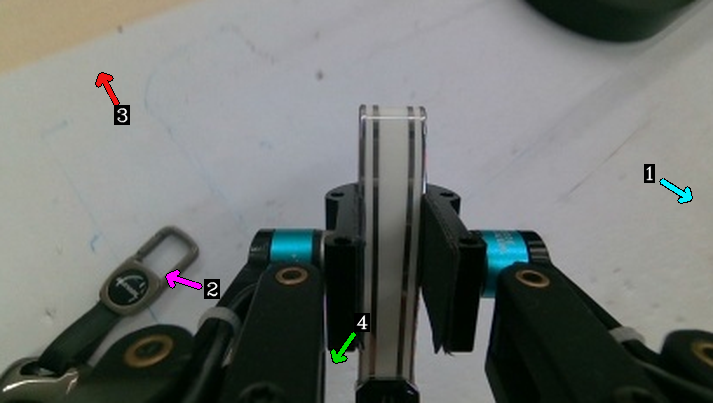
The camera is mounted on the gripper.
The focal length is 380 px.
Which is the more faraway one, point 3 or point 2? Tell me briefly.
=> My answer is point 3.
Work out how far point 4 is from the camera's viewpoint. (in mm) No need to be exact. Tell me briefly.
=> Close to 170 millimeters.
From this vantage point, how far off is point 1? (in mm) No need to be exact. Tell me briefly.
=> I'd say 237 millimeters.
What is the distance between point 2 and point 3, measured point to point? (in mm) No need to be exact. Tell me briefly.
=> approx 126 millimeters
